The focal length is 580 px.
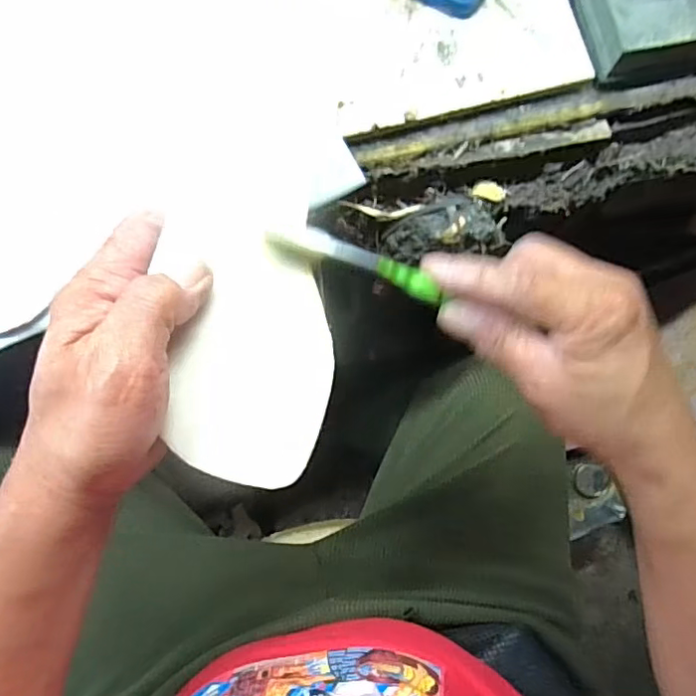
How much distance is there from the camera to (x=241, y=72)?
377mm

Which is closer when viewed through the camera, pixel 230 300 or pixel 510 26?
pixel 230 300

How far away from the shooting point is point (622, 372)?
0.863 ft

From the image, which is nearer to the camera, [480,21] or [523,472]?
[480,21]

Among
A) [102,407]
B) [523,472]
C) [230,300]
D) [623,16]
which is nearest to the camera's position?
[102,407]

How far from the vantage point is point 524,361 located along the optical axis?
0.28 m

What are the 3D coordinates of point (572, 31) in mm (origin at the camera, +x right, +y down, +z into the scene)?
(145, -201, 398)

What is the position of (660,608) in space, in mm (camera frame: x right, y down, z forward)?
(174, 146, 303)

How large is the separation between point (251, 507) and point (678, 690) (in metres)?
0.77

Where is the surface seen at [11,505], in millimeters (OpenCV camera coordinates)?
(-144, 69, 242)

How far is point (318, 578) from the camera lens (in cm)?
48.9

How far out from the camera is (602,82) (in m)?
0.40

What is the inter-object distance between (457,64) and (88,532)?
347mm

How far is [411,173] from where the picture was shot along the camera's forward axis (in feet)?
1.26

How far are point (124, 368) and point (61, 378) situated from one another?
27 mm

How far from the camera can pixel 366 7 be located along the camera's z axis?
1.281ft

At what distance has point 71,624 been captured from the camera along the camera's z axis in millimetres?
283

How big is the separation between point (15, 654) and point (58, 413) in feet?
0.41

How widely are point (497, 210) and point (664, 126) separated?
0.13m

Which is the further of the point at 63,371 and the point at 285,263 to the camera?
the point at 285,263

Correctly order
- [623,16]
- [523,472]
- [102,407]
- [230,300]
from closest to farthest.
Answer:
1. [102,407]
2. [230,300]
3. [623,16]
4. [523,472]

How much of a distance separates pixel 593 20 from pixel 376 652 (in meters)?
0.43

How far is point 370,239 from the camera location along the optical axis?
41.1 cm
